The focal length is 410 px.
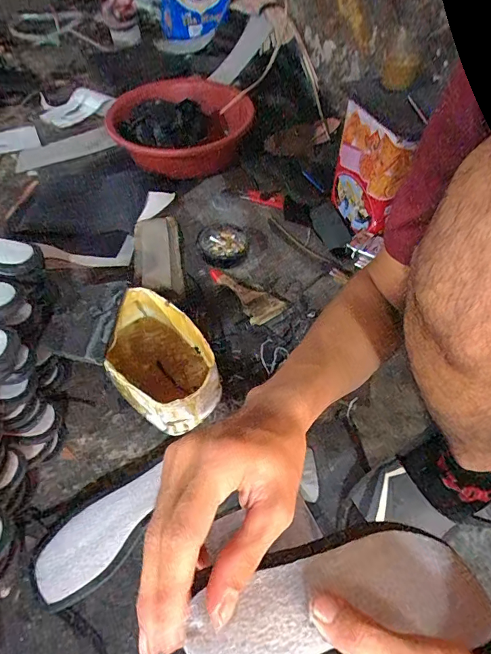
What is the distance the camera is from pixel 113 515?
20.00 inches

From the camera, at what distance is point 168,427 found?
1.801ft

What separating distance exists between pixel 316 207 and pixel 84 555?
0.73 metres

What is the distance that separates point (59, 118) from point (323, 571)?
1258 millimetres

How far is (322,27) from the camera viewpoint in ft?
3.25

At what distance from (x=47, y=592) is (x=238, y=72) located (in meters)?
1.18

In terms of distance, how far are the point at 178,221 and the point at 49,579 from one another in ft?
2.03

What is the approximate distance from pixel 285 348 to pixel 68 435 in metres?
0.35

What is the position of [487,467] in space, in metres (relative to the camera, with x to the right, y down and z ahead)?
(0.239, 0.138, 0.400)

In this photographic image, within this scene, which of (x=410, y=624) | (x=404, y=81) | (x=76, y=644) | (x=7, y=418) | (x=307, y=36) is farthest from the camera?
(x=307, y=36)

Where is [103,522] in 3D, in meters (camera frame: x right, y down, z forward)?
(-0.175, 0.242, 0.502)

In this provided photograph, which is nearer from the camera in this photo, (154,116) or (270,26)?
(154,116)

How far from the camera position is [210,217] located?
86.4 centimetres

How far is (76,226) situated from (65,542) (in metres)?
0.81

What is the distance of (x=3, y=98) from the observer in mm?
1372

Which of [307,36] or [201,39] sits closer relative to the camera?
[307,36]

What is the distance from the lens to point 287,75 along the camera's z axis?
3.354ft

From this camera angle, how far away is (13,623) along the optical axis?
0.46 m

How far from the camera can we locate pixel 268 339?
2.252ft

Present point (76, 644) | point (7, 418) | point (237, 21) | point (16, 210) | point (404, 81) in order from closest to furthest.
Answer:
point (76, 644) → point (7, 418) → point (404, 81) → point (16, 210) → point (237, 21)

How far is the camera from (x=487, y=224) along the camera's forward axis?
0.17m

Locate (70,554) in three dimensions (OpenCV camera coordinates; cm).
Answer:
(-20.7, 27.0, 48.1)

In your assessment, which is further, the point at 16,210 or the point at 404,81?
the point at 16,210
